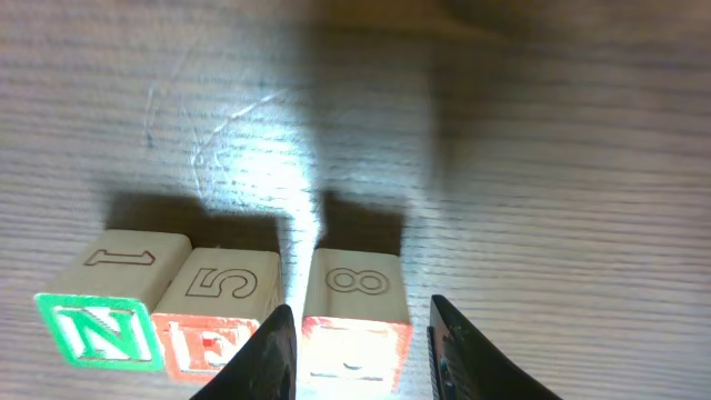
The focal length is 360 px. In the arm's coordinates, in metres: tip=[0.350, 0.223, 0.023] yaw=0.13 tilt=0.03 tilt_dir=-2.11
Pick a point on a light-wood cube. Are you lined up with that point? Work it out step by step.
Light-wood cube: at (223, 296)
Spot straight below the gripper: (351, 324)
Error right in the image ≈ -0.037 m
Error up in the image ≈ 0.002 m
Image right, in the arm's axes = (cos(yaw), sin(yaw)) = (cos(0.13), sin(0.13)) = (0.992, 0.130)
Image up, in the arm's axes = (-sin(yaw), cos(yaw)) = (-0.130, 0.992)
Move = error right * image right + error up * image up = -0.037 * (0.992, 0.130) + 0.002 * (-0.130, 0.992) = (-0.037, -0.003) m
New position = tip + move = (0.350, 0.223) + (-0.037, -0.003) = (0.313, 0.220) m
Length of the move = sqrt((-0.037)^2 + (-0.003)^2) = 0.037 m
Lined up (within 0.02 m)? 0.037 >= 0.02, so no
